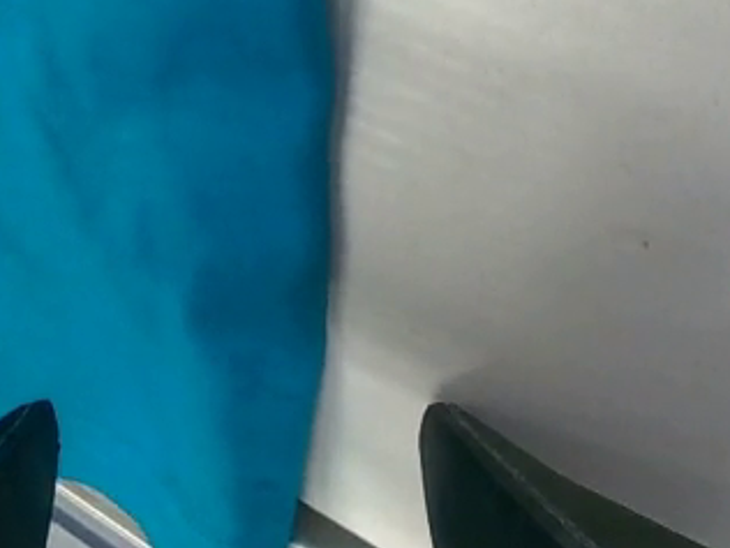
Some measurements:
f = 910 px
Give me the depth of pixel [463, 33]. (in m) 0.111m
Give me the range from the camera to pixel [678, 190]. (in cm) 11.0cm
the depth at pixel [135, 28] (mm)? 131mm
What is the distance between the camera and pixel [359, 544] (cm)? 19.1cm
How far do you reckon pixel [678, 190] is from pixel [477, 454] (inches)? 1.6in
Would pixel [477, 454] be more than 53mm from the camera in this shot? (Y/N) Y
